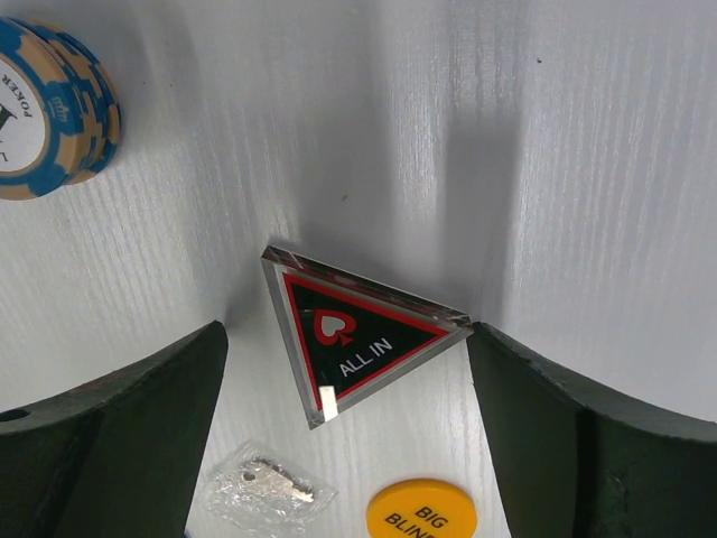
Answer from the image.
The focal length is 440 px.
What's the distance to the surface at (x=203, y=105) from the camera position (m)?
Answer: 0.119 m.
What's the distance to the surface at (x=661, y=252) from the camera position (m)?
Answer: 0.134 m.
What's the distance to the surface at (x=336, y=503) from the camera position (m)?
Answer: 0.193 m.
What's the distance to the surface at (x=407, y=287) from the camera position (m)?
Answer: 0.142 m.
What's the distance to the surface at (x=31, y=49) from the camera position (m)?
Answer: 0.088 m.
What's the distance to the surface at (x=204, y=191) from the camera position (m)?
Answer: 0.130 m.
